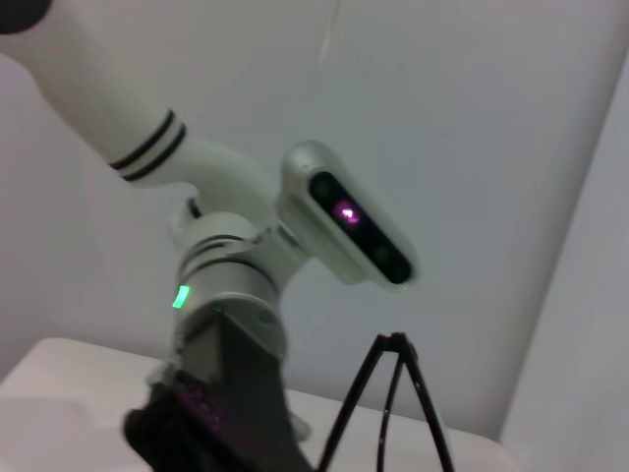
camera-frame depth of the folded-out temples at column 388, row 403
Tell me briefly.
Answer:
Roughly 77.7 cm from the viewpoint.
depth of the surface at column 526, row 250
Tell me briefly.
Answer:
Roughly 74.9 cm from the viewpoint.
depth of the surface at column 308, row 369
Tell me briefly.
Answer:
Roughly 75.8 cm from the viewpoint.
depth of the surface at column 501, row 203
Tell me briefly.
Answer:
Roughly 72.4 cm from the viewpoint.
